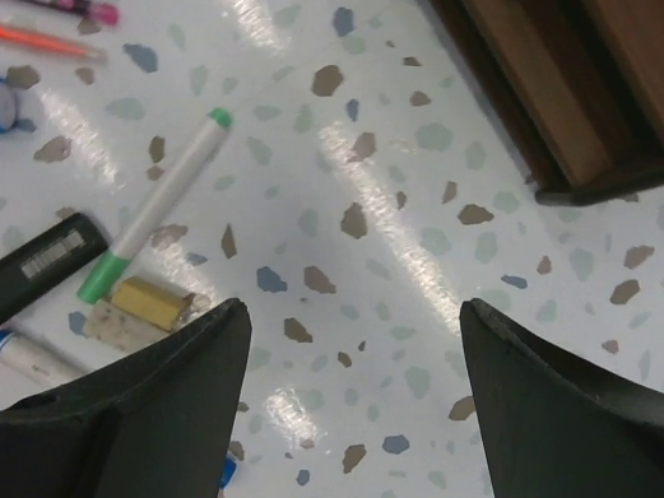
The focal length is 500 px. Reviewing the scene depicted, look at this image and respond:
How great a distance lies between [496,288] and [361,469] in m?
0.132

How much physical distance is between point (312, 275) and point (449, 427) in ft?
0.399

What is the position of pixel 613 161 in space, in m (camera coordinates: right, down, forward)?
(0.137, -0.043, 0.235)

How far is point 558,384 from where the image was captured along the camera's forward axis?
0.080 m

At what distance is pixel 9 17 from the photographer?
26.0 centimetres

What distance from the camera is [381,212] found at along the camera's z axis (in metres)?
0.279

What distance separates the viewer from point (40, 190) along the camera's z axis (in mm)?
268

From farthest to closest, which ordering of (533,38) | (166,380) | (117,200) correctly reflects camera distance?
(117,200)
(533,38)
(166,380)

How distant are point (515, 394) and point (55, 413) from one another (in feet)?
0.259

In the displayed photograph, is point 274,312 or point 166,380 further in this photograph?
point 274,312

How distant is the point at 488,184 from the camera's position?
0.923 ft

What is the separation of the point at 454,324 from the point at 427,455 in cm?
8.0

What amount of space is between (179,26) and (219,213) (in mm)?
100

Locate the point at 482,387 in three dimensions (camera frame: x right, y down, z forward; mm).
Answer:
(38, 35, 124)

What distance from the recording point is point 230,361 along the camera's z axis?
128 mm

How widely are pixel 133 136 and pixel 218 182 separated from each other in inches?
1.96

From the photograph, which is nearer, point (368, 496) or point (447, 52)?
point (447, 52)

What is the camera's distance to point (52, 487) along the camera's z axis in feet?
0.192

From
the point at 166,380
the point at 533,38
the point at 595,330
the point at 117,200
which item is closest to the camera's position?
the point at 166,380

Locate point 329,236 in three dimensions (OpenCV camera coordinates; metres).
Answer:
(-0.001, -0.007, 0.279)

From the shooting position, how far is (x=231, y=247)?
27.6cm

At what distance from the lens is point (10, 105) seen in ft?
0.839

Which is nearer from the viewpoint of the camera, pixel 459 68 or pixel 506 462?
pixel 506 462
